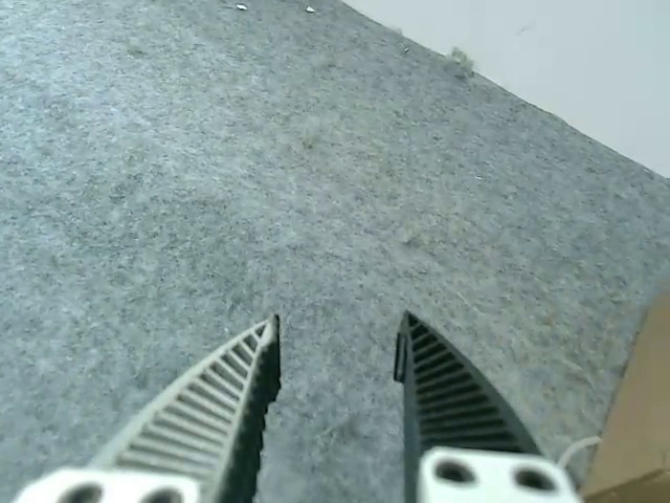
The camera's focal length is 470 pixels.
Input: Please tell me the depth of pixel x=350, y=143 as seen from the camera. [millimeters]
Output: 297 mm
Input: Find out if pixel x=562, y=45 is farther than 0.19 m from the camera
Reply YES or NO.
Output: YES
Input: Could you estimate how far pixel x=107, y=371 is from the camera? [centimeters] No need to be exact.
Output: 19 cm
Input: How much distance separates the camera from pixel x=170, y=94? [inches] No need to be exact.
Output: 11 in
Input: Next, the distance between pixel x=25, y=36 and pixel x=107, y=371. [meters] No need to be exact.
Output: 0.24 m
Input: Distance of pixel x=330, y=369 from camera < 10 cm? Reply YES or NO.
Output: NO
